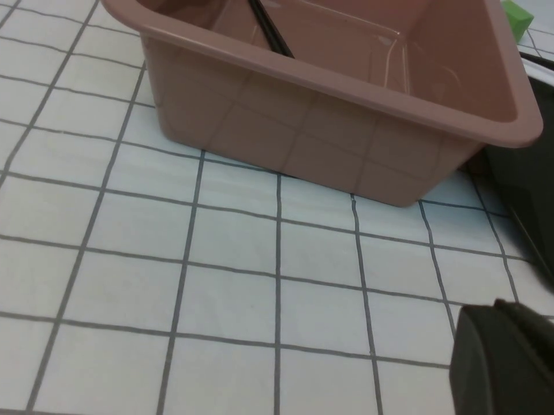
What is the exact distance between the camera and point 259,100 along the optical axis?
0.265m

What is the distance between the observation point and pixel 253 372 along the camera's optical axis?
22.7cm

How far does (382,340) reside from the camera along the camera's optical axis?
0.255 metres

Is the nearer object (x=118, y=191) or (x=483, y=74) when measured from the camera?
(x=118, y=191)

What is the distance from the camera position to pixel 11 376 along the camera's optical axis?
0.201 metres

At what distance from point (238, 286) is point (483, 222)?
6.96 inches

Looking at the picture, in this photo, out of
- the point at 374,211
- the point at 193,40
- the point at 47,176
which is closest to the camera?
the point at 193,40

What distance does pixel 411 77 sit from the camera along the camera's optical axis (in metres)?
0.444

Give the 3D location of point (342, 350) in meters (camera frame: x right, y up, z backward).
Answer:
(0.031, -0.068, -0.246)

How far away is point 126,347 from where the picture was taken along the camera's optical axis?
221 mm

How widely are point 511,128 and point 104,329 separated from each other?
8.23 inches

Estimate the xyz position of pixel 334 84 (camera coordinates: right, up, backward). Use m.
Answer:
(0.026, 0.057, -0.240)

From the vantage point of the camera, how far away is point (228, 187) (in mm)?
302

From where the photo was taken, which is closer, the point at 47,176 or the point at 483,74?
the point at 47,176

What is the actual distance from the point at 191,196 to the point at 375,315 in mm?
118

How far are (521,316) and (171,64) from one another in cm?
20.4

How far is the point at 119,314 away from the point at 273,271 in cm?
7.8

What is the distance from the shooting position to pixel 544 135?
0.408m

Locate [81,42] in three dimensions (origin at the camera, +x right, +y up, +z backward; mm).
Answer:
(-133, 113, -363)

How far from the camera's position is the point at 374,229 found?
0.308 m

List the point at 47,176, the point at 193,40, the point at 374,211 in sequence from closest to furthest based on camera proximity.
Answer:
the point at 193,40, the point at 47,176, the point at 374,211

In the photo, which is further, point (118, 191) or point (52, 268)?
point (118, 191)

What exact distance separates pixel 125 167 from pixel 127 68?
0.096m
